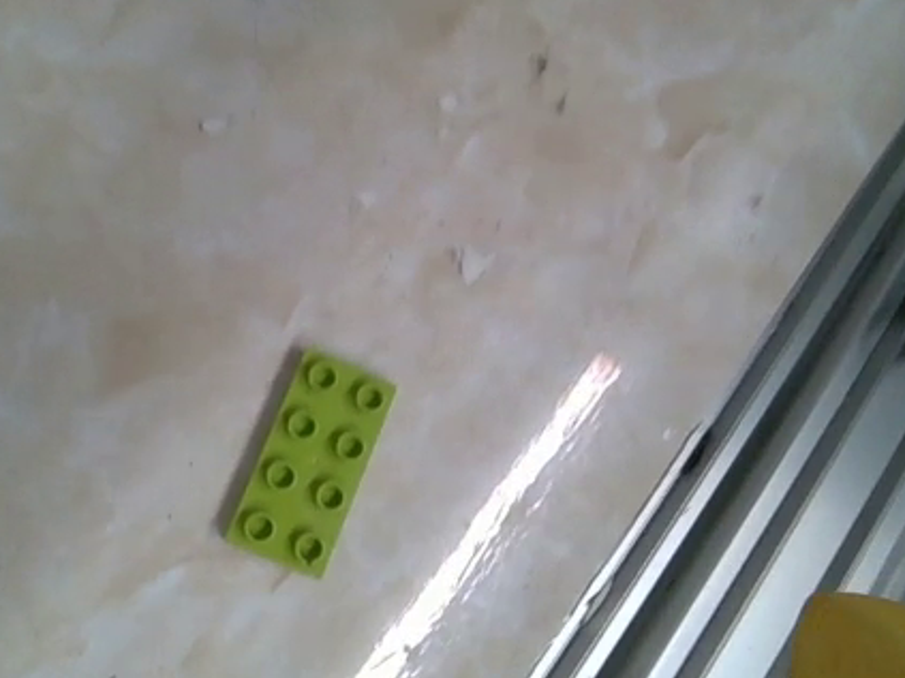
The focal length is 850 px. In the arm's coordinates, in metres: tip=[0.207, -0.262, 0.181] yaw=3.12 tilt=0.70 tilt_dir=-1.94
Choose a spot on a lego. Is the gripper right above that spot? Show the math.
Lego: at (313, 463)
Spot straight below the gripper: (218, 537)
Gap right in the picture: about 0.027 m
Gap up in the picture: about 0.023 m
Picture right, in the arm's axes = (cos(yaw), sin(yaw)) = (cos(3.12), sin(3.12)) = (-1.000, 0.022)
Picture up, in the arm's axes = (-sin(yaw), cos(yaw)) = (-0.022, -1.000)
Move = gap right * picture right + gap up * picture up = 0.027 * (-1.000, 0.022) + 0.023 * (-0.022, -1.000) = (-0.028, -0.022) m
Goal = tip + move = (0.207, -0.262) + (-0.028, -0.022) = (0.179, -0.284) m
Distance to move = sqrt((-0.028)^2 + (-0.022)^2) = 0.036 m
Lined up (within 0.02 m)? 0.036 >= 0.02, so no
